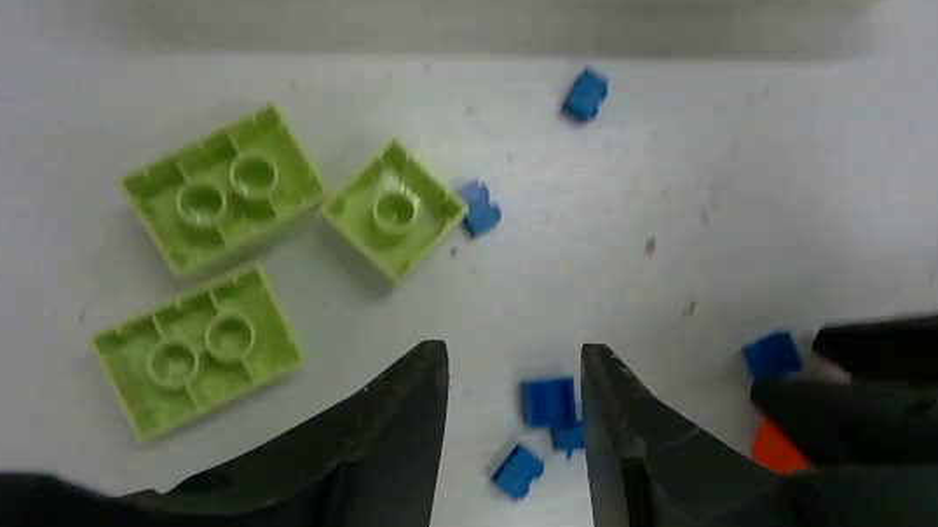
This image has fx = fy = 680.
the lime-green brick at (218,342) depth from viewpoint (centimeters): 19
the two-stud green brick at (218,196) depth from viewpoint (centimeters): 19
the small blue brick at (773,356) depth from viewpoint (centimeters): 25
the lime-green brick at (218,342) - width (centimeters): 3
